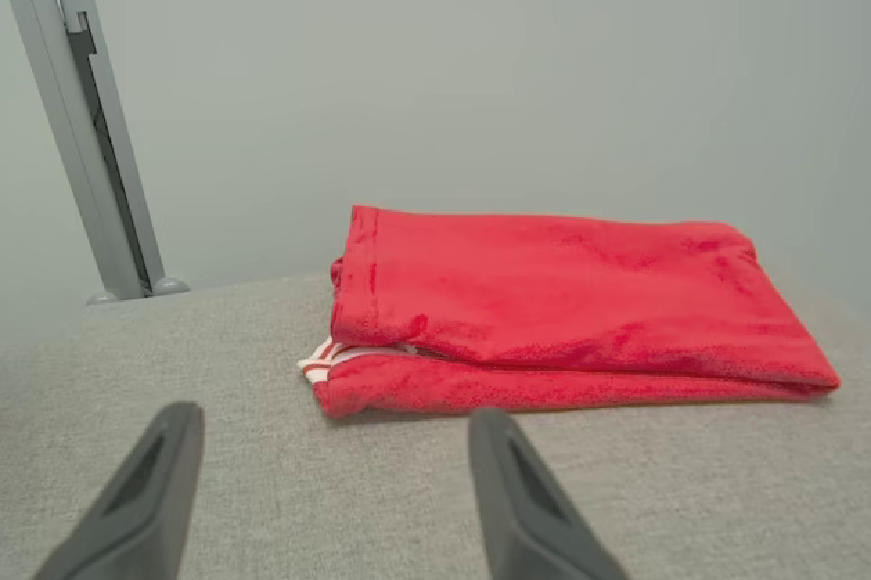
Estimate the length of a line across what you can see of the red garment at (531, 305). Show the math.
True size ≈ 19.6 cm
Endpoints: (332, 312), (779, 297)
Size in the image = √((779 - 332)² + (312 - 297)²) = 447 px
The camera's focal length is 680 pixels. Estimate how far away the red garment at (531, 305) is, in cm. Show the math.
Depth = focal length · true size / size in the image = 680 · 19.6 / 447 = 29.8 cm
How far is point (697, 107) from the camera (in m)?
0.649
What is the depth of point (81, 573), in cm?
7.4
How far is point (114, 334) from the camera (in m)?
0.367
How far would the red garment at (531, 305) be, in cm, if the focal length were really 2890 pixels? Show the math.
Depth = focal length · true size / size in the image = 2890 · 19.6 / 447 = 126.7 cm
